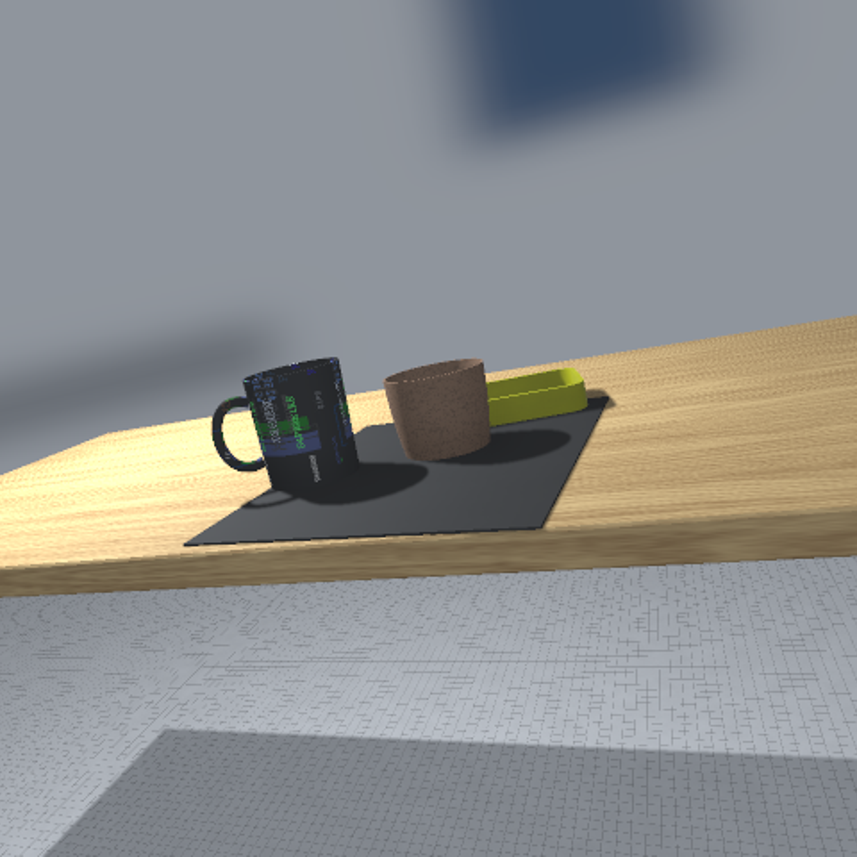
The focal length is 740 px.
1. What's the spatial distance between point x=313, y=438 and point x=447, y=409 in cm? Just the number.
11.7
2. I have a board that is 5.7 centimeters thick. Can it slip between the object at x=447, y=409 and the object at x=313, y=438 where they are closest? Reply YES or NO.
NO.
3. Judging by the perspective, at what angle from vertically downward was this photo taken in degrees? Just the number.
78
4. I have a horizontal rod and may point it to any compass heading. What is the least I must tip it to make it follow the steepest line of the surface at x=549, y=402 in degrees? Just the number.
90
